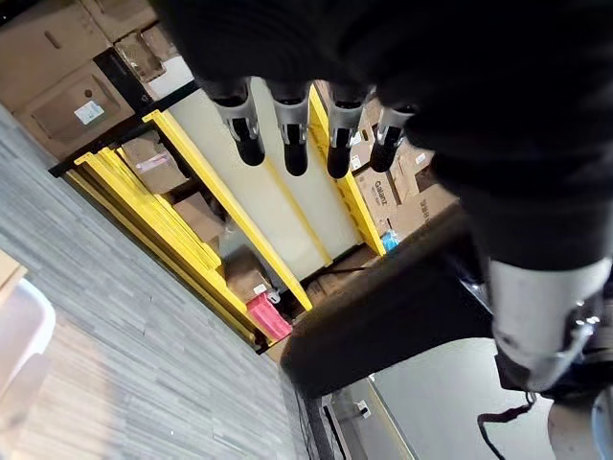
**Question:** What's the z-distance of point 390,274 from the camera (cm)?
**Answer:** 15

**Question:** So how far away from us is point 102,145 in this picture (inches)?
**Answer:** 51

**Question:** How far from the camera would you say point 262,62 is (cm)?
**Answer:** 10

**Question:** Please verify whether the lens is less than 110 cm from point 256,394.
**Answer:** Nope

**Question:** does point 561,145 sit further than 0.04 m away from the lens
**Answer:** Yep

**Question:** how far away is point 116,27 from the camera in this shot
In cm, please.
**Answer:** 123

